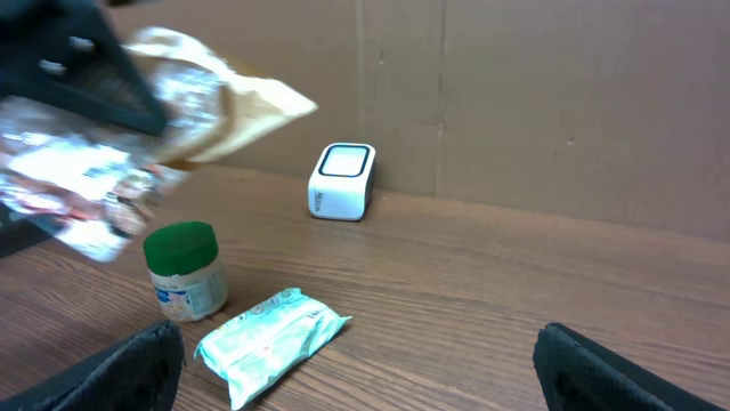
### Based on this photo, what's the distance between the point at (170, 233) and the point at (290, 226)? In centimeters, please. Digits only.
20.8

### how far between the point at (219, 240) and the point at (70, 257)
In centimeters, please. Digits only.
19.6

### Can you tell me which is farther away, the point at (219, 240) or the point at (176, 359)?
point at (219, 240)

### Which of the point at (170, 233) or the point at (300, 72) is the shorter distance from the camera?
point at (170, 233)

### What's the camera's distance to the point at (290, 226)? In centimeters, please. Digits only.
56.3

